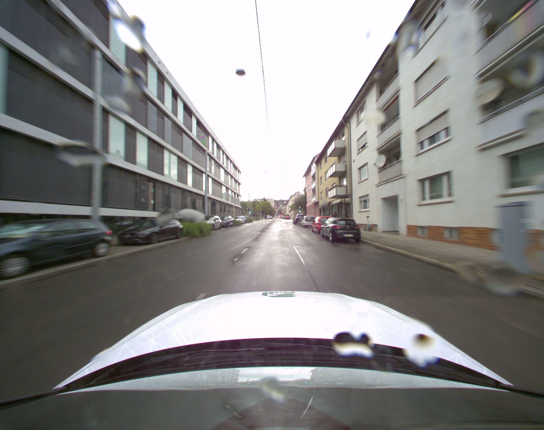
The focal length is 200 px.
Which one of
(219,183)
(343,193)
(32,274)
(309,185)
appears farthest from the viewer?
(309,185)

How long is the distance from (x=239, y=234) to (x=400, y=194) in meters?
12.0

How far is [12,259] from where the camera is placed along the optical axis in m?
5.22

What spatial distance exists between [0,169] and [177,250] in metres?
8.00

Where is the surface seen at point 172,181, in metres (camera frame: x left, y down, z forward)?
(11.23, -3.44, 22.05)

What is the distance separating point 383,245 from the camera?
958 cm

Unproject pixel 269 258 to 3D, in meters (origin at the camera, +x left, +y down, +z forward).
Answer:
(0.24, 1.57, 7.32)

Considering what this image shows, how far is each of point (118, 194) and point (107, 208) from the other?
1647 millimetres

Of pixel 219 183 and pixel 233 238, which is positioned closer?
pixel 233 238

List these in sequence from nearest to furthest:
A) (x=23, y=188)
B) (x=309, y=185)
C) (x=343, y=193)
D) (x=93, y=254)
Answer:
(x=93, y=254), (x=23, y=188), (x=343, y=193), (x=309, y=185)

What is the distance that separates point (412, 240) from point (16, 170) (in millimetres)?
19127

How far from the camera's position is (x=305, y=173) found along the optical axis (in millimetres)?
52248

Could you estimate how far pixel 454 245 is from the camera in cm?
855

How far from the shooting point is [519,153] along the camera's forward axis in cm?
662

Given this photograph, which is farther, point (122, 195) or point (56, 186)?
point (122, 195)

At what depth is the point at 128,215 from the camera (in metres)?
15.6

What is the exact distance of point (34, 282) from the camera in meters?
4.92

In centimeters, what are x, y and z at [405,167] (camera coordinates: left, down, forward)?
(-788, -278, 1235)

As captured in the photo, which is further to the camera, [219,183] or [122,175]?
[219,183]

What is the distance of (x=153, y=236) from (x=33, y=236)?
17.6 feet

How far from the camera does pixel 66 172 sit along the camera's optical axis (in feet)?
37.3

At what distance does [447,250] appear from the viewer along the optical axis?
25.2ft

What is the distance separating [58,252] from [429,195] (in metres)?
15.7
